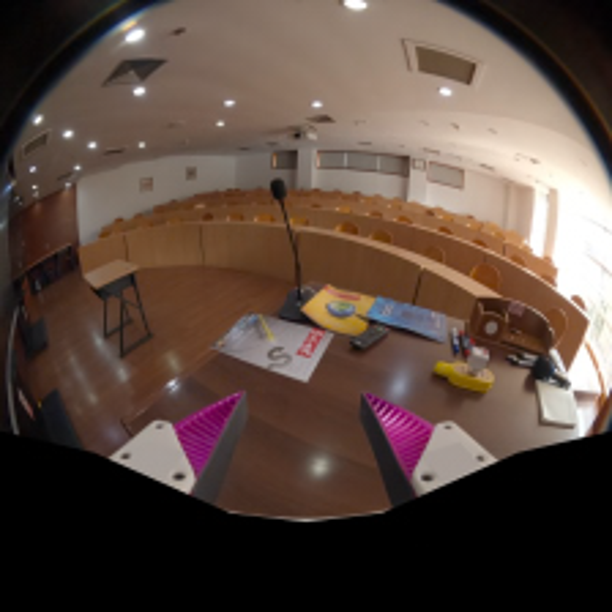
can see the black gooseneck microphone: Y.
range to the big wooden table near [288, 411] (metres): 0.44
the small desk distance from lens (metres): 1.51
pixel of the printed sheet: [274, 345]
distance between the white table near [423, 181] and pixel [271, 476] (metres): Not visible.
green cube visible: N.
